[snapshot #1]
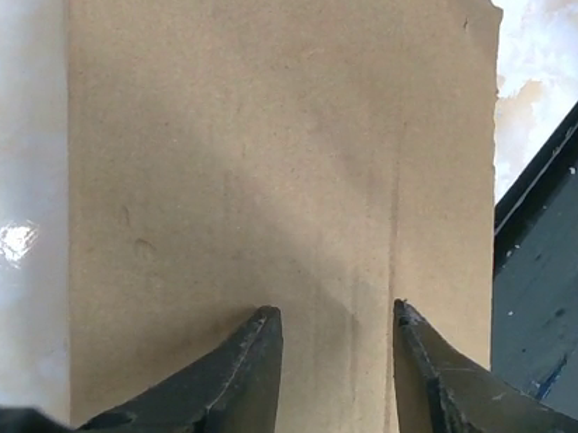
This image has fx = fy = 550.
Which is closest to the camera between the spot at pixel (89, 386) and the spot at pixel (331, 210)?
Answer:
the spot at pixel (89, 386)
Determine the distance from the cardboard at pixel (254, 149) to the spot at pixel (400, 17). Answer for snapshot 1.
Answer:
around 6.2 cm
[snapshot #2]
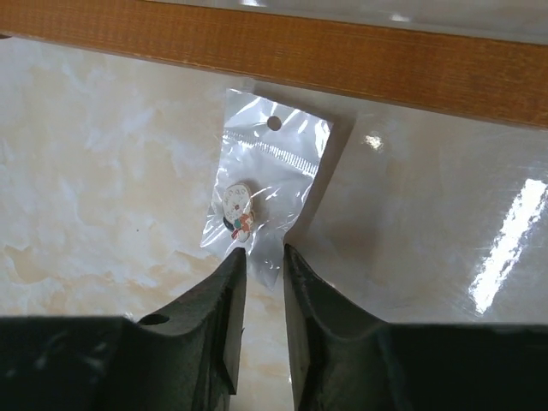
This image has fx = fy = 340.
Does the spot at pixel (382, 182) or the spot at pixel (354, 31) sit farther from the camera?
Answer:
the spot at pixel (382, 182)
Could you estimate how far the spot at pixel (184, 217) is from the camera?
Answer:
around 16.9 cm
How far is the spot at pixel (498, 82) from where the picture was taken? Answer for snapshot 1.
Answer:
around 24.3 cm
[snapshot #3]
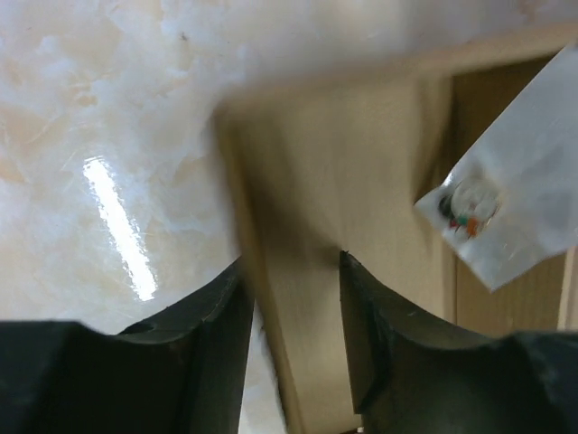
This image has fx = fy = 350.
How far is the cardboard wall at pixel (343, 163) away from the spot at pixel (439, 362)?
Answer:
around 11.4 cm
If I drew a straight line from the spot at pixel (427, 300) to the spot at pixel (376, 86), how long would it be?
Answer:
around 10.5 cm
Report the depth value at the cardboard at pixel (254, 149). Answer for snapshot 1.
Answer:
around 14.8 cm
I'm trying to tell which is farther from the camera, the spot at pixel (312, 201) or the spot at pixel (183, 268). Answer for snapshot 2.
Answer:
the spot at pixel (183, 268)
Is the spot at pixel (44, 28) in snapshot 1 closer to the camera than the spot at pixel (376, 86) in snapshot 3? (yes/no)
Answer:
no
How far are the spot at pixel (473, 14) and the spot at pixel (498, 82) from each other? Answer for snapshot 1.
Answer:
around 7.3 cm
